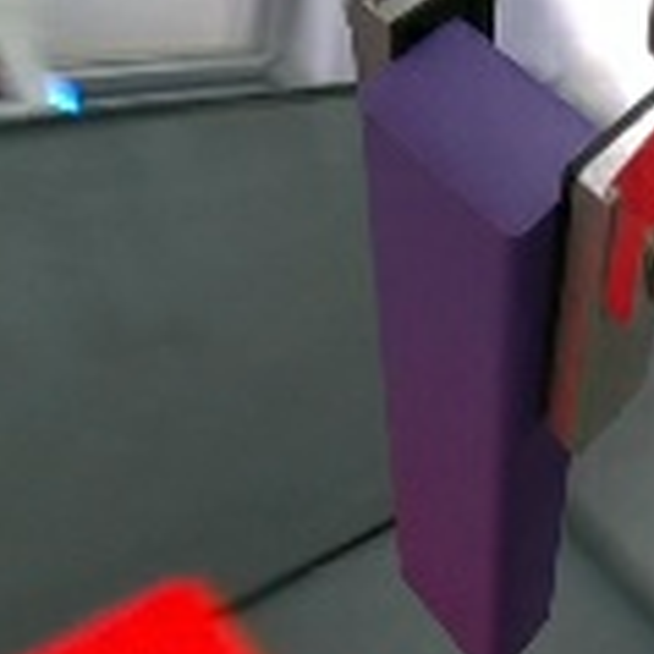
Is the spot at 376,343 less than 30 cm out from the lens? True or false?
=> false
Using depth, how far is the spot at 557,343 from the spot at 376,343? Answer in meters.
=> 0.446
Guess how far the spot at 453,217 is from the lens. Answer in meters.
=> 0.117
